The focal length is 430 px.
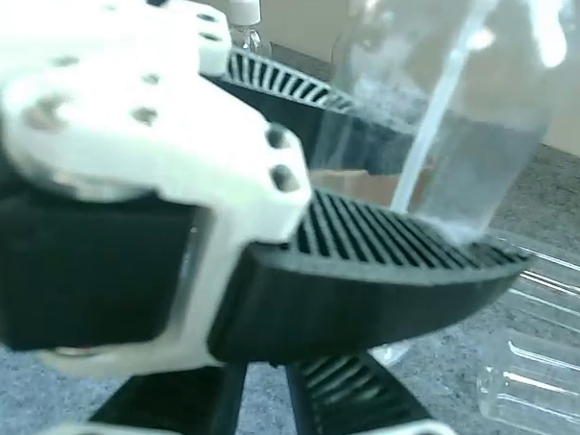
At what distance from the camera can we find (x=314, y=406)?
83 millimetres

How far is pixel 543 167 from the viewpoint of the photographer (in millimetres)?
376

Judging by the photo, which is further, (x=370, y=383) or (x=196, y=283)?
(x=370, y=383)

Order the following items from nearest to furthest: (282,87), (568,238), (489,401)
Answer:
(282,87) < (489,401) < (568,238)

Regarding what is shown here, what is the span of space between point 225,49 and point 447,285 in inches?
2.72

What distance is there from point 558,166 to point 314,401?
15.08 inches

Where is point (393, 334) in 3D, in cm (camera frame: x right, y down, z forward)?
(1.7, 1.9, 6.9)

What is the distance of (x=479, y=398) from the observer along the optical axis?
0.690ft

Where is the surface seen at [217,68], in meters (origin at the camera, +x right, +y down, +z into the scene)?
(-0.016, -0.033, 0.097)

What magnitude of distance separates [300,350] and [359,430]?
0.93 inches

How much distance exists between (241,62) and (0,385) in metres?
0.199

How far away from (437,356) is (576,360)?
7.6 centimetres

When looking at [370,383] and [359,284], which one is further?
[370,383]

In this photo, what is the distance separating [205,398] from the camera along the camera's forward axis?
0.282 ft

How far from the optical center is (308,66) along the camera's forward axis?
0.538m

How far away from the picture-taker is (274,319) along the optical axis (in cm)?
6.1

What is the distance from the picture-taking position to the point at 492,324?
24.5 centimetres

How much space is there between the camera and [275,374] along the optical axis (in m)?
0.216

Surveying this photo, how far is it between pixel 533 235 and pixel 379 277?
0.956 ft

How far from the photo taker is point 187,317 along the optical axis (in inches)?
2.50

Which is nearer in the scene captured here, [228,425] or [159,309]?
[159,309]

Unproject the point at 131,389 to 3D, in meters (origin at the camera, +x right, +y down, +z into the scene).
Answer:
(-0.031, 0.033, 0.085)

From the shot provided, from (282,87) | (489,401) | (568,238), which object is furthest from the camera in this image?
(568,238)
